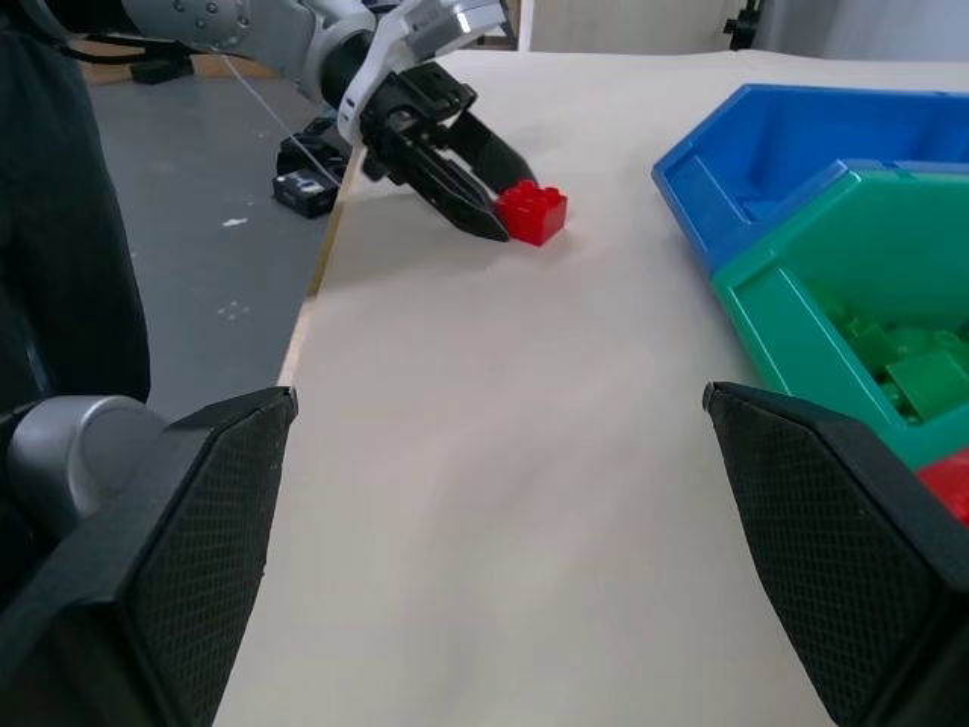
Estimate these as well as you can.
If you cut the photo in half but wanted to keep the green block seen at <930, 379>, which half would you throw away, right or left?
left
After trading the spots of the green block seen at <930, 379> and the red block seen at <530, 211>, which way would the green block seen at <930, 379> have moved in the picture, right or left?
left
